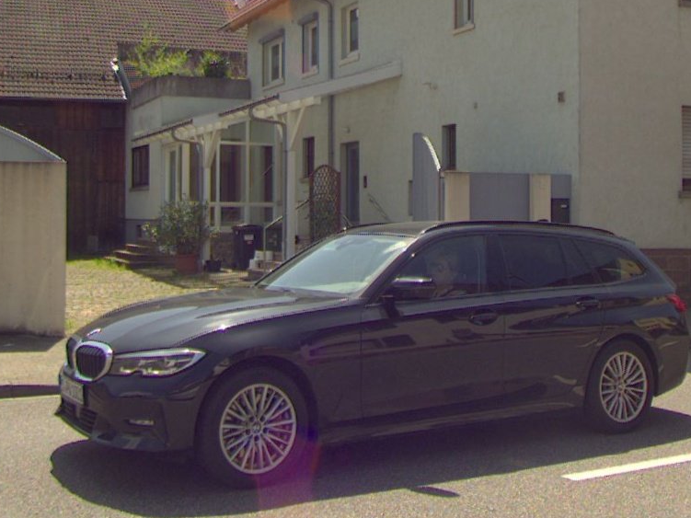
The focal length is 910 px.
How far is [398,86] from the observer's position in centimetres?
1810

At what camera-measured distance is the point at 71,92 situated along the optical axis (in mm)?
27604

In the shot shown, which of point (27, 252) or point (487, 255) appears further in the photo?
point (27, 252)

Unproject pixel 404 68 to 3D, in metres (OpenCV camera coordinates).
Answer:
(1.15, -3.64, 17.85)

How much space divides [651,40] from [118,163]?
19.1m

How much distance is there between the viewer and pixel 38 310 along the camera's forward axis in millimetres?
10432

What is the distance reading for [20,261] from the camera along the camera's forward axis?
10343 millimetres

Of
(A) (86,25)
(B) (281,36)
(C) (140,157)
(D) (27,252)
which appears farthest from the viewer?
(A) (86,25)

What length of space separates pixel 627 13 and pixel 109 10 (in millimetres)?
23806

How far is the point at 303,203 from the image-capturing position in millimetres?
20634

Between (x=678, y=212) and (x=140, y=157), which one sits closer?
(x=678, y=212)

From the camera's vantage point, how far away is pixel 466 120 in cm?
1602

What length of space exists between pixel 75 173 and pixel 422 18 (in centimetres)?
1520

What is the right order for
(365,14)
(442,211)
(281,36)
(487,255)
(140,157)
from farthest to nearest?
(140,157)
(281,36)
(365,14)
(442,211)
(487,255)

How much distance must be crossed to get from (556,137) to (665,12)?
2.68 metres

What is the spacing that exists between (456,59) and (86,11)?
2068 centimetres

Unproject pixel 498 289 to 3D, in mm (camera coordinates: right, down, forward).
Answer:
(1063, 196, 6445)

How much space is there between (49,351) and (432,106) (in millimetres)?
9669

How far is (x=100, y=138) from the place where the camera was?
2866 centimetres

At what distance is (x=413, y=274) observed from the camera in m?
7.46

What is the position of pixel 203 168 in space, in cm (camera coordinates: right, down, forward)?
(-339, -206, 2127)

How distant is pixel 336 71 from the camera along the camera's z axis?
20.6 m

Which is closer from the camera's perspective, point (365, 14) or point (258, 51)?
point (365, 14)
